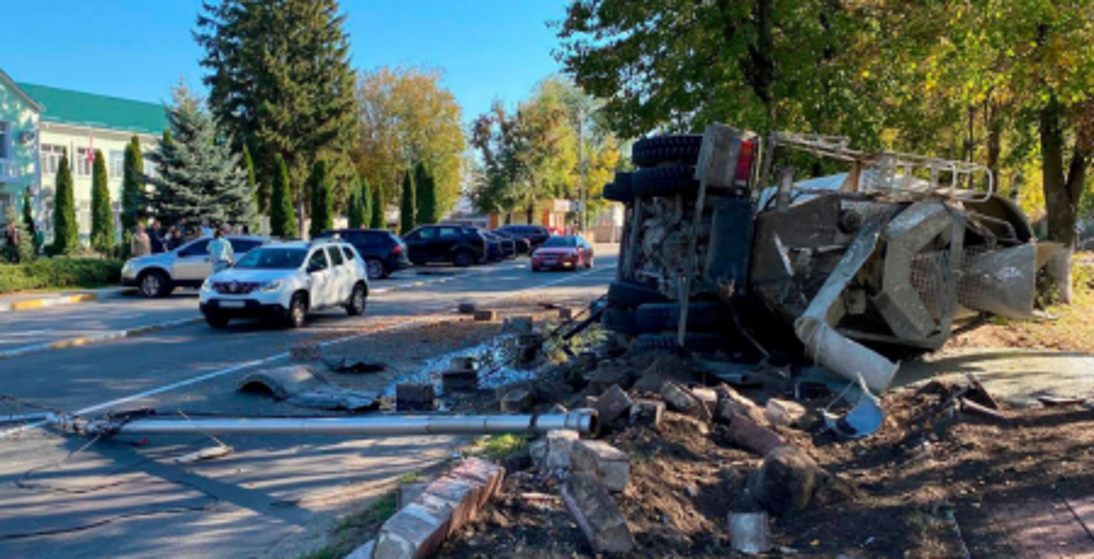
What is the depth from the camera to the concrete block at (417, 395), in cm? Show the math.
Edges: (395, 396), (435, 396)
Actual size across the line of sight: about 38.9 cm
Apparent size = 435 - 395 = 40 px
Focal length: about 900 px
Depth = focal length * actual size / apparent size = 900 * 38.9 / 40 = 875.2 cm
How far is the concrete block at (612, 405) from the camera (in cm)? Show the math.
Edges: (598, 424), (631, 398)
Actual size across the line of sight: about 30.4 cm
Apparent size = sqrt((631 - 598)^2 + (424 - 398)^2) = 42 px
Depth = focal length * actual size / apparent size = 900 * 30.4 / 42 = 651.4 cm
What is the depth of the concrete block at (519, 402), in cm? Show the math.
Edges: (499, 401), (533, 401)
Actual size across the line of sight: about 29.9 cm
Apparent size = 533 - 499 = 34 px
Depth = focal length * actual size / apparent size = 900 * 29.9 / 34 = 791.5 cm
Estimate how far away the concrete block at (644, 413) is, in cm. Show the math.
Edges: (629, 413), (664, 413)
Actual size across the line of sight: about 24.3 cm
Apparent size = 664 - 629 = 35 px
Depth = focal length * actual size / apparent size = 900 * 24.3 / 35 = 624.9 cm
